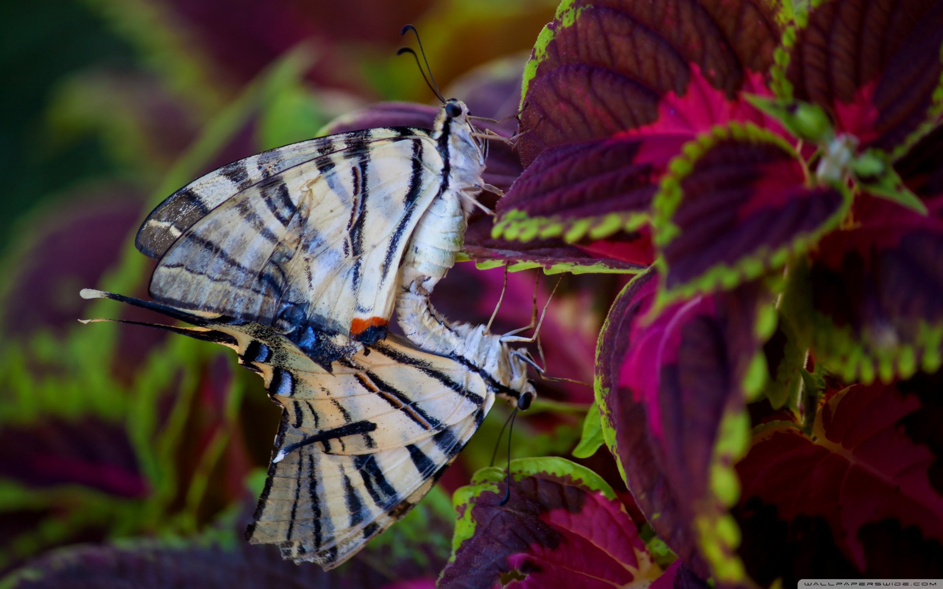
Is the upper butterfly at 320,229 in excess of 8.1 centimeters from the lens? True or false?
true
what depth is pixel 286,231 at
roughly 14.4 centimeters
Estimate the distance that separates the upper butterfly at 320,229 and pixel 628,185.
roughly 4.7 centimeters
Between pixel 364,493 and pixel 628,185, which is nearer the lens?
pixel 628,185
